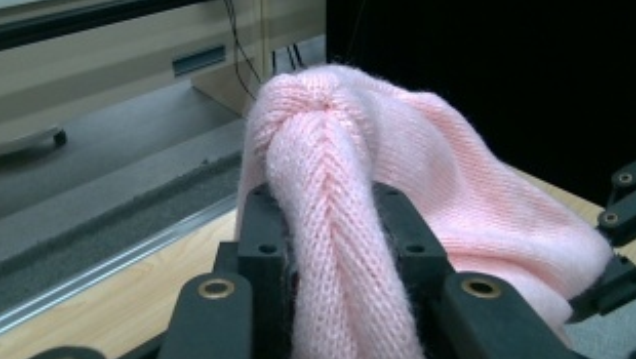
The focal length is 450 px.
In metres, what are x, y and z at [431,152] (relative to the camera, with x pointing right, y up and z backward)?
(0.037, 0.009, -0.149)

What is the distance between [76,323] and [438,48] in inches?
50.08

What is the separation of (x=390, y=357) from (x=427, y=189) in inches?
3.27

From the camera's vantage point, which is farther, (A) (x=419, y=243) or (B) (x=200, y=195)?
(B) (x=200, y=195)

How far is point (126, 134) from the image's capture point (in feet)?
5.871

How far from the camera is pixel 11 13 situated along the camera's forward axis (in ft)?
3.376

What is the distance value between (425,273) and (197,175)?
158.4cm

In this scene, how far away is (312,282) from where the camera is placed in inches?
3.20

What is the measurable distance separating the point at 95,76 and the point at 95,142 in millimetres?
531

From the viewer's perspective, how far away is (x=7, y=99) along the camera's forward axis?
44.90 inches

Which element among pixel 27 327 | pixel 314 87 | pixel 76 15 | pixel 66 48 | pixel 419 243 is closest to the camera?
pixel 419 243

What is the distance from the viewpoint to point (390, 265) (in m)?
0.082

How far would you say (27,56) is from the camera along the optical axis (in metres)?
1.130

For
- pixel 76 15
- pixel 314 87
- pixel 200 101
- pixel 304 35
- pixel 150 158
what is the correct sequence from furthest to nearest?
pixel 200 101
pixel 304 35
pixel 150 158
pixel 76 15
pixel 314 87

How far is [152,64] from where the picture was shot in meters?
1.404

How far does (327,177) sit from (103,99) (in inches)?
56.57

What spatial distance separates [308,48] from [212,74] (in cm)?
64.3

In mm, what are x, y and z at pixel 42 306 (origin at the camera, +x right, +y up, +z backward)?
(-745, -343, -1125)

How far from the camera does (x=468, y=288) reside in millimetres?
74

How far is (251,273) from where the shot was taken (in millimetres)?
78

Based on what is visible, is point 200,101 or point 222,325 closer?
point 222,325

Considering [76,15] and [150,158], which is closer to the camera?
[76,15]

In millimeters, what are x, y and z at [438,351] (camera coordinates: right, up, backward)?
(20, -29, -77)
